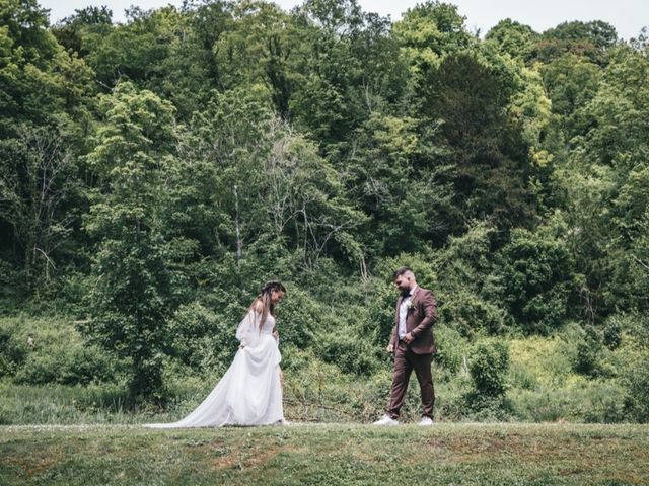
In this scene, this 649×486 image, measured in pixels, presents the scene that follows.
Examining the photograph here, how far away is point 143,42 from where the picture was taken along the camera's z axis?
50.8 m

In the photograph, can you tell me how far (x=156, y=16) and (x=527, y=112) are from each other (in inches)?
1038

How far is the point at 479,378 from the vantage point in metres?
27.5

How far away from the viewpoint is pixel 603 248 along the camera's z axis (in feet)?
141

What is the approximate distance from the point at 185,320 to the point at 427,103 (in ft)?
75.8

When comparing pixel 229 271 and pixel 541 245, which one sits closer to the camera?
pixel 229 271

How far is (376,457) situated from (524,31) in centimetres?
6137

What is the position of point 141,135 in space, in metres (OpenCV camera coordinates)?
(-9.07, -5.35, 40.19)

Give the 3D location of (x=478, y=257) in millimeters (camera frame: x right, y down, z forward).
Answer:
(8303, 795, 43812)

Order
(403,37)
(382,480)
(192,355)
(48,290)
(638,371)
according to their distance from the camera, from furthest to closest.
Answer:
(403,37)
(48,290)
(192,355)
(638,371)
(382,480)

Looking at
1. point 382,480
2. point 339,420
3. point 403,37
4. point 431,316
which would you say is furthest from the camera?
point 403,37

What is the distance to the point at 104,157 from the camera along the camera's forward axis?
40.3m

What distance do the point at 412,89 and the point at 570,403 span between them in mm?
25058

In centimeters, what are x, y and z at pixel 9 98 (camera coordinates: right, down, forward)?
(-1668, -765, 4294)

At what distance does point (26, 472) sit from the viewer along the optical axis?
10406 mm

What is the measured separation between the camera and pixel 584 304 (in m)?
43.2

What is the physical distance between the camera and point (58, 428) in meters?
13.3

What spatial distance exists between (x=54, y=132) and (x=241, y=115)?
11.0 meters

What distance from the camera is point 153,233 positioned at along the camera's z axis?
89.2ft

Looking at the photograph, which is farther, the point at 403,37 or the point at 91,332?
the point at 403,37

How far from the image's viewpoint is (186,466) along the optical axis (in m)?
10.1

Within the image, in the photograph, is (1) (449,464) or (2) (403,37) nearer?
(1) (449,464)

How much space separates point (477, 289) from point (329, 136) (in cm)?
1214
